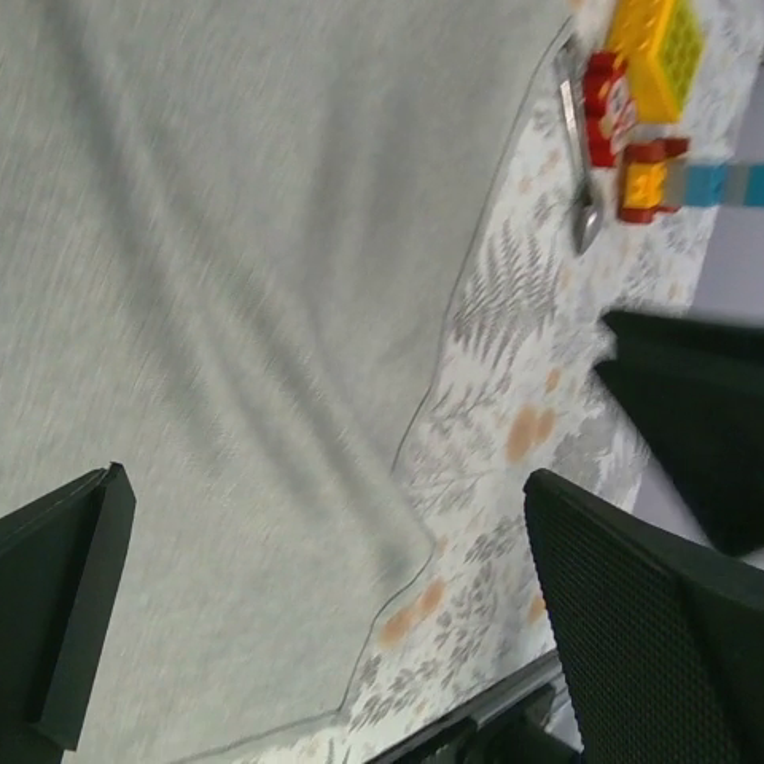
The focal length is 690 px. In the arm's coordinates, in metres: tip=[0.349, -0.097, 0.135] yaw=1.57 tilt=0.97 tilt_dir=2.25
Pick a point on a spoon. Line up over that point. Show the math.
Spoon: at (580, 167)
Where the gripper would land: (49, 366)
Error right in the picture: about 0.398 m
Error up in the picture: about 0.060 m
Picture right, in the arm's axes = (cos(yaw), sin(yaw)) = (cos(1.57), sin(1.57)) = (0.001, 1.000)
Picture up, in the arm's axes = (-sin(yaw), cos(yaw)) = (-1.000, 0.001)
Move = error right * picture right + error up * picture up = 0.398 * (0.001, 1.000) + 0.060 * (-1.000, 0.001) = (-0.060, 0.398) m
Target = tip + move = (0.349, -0.097) + (-0.060, 0.398) = (0.289, 0.301) m
Distance to move = sqrt((-0.060)^2 + 0.398^2) = 0.402 m
Lined up to begin with (within 0.02 m)? 0.402 >= 0.02, so no
